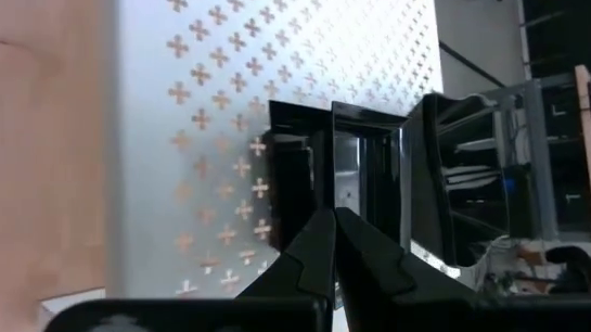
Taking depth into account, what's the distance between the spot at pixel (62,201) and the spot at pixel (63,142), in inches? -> Approximately 1.4 inches.
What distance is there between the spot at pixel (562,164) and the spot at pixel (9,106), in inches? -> Approximately 123.0 inches.
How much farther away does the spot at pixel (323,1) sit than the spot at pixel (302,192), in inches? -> Approximately 1.4 inches.
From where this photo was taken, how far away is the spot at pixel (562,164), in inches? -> Approximately 98.5 inches.
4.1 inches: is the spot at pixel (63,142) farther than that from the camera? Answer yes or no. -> Yes.
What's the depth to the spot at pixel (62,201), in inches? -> Approximately 8.7 inches.
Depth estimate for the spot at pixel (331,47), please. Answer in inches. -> Approximately 6.9 inches.
